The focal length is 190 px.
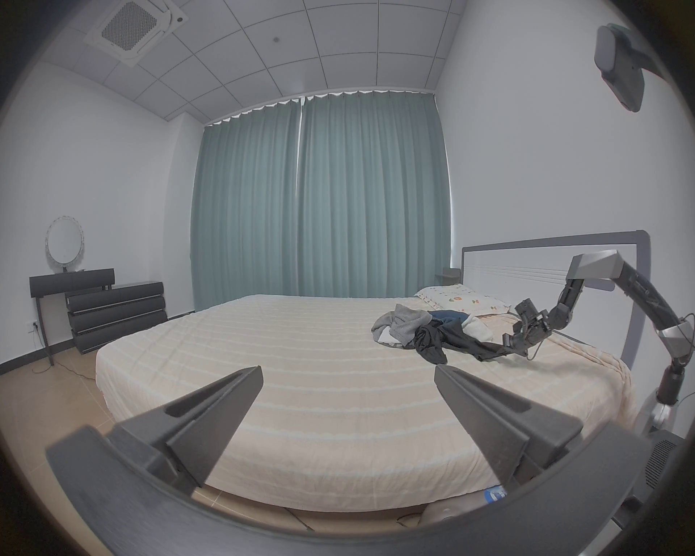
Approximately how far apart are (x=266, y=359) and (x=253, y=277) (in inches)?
70.32

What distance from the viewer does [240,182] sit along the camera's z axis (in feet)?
6.670

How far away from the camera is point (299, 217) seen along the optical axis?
1993 mm

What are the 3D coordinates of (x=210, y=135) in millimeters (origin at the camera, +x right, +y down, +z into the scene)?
(-2045, -2131, 2012)

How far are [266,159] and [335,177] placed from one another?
0.943m

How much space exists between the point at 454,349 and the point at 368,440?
19.59 inches

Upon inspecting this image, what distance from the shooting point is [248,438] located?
275 mm

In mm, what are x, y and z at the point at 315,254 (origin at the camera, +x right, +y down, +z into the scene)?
(-333, -250, 2015)

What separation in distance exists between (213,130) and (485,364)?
12.557ft

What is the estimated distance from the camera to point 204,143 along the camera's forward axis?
2.030 metres

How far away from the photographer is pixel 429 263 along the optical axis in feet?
6.396

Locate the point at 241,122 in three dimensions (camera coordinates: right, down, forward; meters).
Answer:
(-1.483, -2.177, 1.956)

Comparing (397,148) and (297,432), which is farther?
(397,148)

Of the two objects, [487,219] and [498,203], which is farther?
[487,219]

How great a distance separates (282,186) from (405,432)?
7.640 ft

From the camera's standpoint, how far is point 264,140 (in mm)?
1950

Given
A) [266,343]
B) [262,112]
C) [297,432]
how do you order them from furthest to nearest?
1. [262,112]
2. [266,343]
3. [297,432]

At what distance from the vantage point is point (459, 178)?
1.537 metres

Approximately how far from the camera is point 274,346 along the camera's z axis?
0.693 m

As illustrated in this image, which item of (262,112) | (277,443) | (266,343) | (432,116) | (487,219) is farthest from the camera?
(262,112)

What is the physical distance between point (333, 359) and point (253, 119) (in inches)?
119.61

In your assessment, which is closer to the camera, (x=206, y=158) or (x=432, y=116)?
(x=432, y=116)

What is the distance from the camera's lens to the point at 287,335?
80.2cm
